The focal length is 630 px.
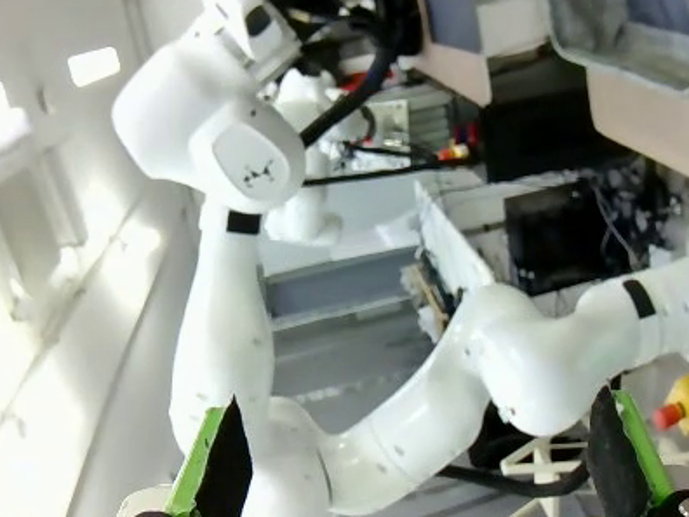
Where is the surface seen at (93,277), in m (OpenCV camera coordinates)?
(-1.350, 0.106, 3.254)

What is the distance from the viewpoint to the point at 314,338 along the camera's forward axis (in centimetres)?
524.0

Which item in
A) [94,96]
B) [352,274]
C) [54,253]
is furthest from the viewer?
[352,274]

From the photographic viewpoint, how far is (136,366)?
11.573 feet

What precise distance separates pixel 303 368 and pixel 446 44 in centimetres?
343.3

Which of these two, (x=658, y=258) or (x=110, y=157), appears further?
(x=110, y=157)

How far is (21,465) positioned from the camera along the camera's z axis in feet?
6.722

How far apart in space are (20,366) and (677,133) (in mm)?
2394

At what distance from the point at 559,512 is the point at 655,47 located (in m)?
2.130

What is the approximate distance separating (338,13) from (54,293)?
2639 millimetres

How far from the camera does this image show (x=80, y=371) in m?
2.793

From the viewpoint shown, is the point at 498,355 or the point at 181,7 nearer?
the point at 498,355

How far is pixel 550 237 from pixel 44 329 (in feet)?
7.241

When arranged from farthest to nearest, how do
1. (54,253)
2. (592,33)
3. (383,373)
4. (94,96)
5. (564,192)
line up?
(383,373), (94,96), (54,253), (564,192), (592,33)

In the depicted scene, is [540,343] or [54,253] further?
[54,253]

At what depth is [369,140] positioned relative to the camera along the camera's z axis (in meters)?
1.980

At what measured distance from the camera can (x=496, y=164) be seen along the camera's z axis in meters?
1.753

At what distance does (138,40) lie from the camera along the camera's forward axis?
5.386 meters

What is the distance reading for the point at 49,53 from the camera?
3.322 meters

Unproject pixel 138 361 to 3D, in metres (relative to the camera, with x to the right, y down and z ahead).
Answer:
(-1.209, 0.603, 3.586)

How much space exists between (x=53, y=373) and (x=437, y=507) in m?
2.231

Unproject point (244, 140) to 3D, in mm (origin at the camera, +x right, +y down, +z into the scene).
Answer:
(-88, -103, 547)

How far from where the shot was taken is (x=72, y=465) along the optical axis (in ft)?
7.931
